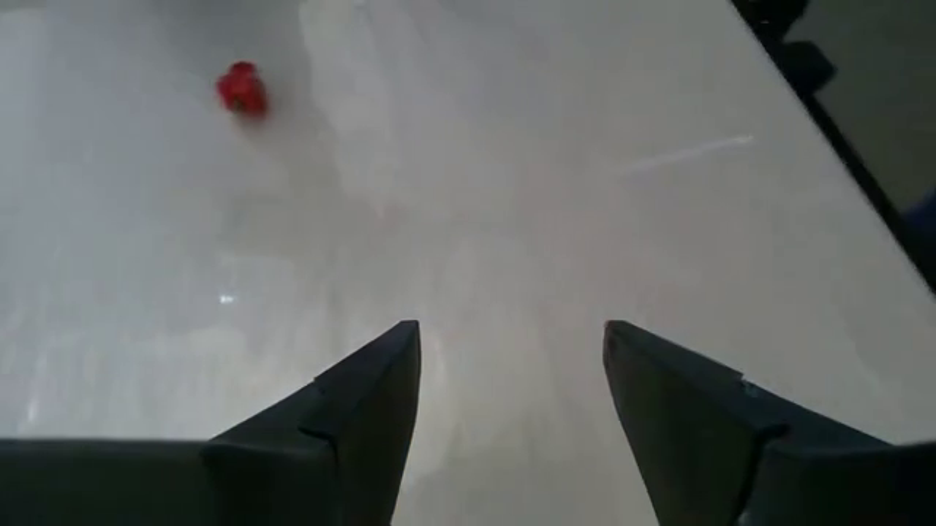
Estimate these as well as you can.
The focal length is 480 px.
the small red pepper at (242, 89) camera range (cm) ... 26.4
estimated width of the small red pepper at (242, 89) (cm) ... 2.3
